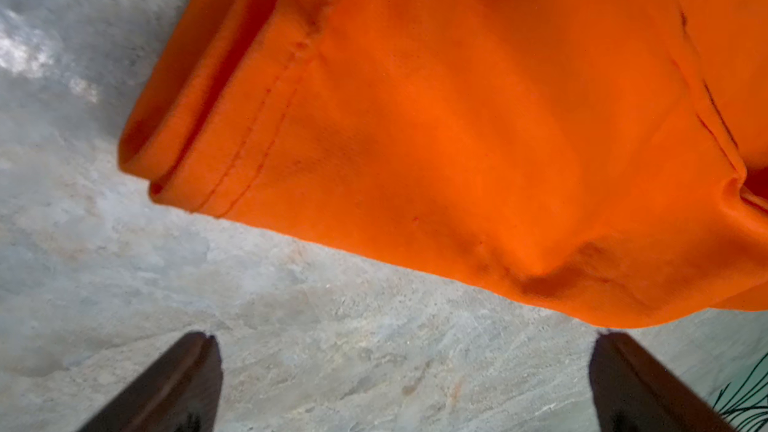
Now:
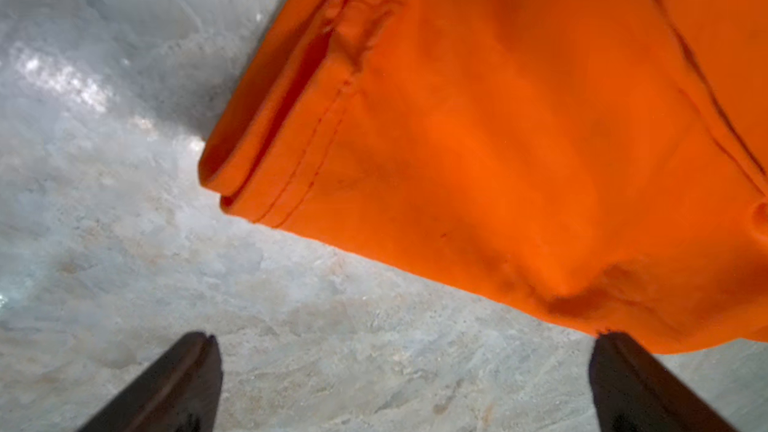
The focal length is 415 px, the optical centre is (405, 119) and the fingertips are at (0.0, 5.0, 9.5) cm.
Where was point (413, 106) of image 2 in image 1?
[381, 74]
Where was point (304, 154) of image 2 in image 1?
[249, 131]
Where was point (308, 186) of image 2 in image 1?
[256, 169]
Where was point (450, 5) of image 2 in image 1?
out of view
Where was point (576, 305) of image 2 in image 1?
[550, 284]
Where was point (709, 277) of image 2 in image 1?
[679, 252]
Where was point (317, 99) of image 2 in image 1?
[265, 65]
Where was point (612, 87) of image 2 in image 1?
[602, 56]
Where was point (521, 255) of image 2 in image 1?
[496, 236]
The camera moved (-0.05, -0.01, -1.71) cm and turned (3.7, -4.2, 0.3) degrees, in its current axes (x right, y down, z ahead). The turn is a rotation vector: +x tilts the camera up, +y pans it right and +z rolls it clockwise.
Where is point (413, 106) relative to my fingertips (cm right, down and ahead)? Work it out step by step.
Match in image 1: (381, 74)
Lens distortion: small
With the camera's turn undone = (381, 74) rotated by (-3.7, 4.2, -0.3) degrees = (411, 101)
Disparity in y = 101 − 106 = -5 px, too small to triangulate
Depth by eye ≈ 12.6 cm
Right of the camera = (x − centre x) × depth ÷ focal length = (413 − 405) × 12.6 ÷ 415 = 0.2 cm
Down from the camera = (y − centre y) × depth ÷ focal length = (106 − 119) × 12.6 ÷ 415 = -0.4 cm
Offset = (right, down, depth) − fingertips = (0.2, -0.4, 12.6) − (0.0, 5.0, 9.5) = (0.2, -5.4, 3.1) cm
Would closing now pinch that exact spot? no
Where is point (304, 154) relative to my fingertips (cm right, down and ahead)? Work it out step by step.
Match in image 1: (249, 131)
Lens distortion: small
With the camera's turn undone = (249, 131) rotated by (-3.7, 4.2, -0.3) degrees = (282, 158)
Disparity in x = 282 − 304 = -22 px
Pixels from centre = 282 − 405 = -123 px
Depth = (focal length × move right − pixels from centre × move ahead) ÷ disparity = (415 × (-0.05) − (-123) × (-1.71)) ÷ (-22) = (-20.75 − 210.33) ÷ (-22) = -231.08 ÷ (-22) = 10.5 cm
Right of the camera = (x − centre x) × depth ÷ focal length = (304 − 405) × 10.5 ÷ 415 = -2.6 cm
Down from the camera = (y − centre y) × depth ÷ focal length = (154 − 119) × 10.5 ÷ 415 = 0.9 cm
Offset = (right, down, depth) − fingertips = (-2.6, 0.9, 10.5) − (0.0, 5.0, 9.5) = (-2.6, -4.1, 1.0) cm
Would closing now pinch that exact spot? no
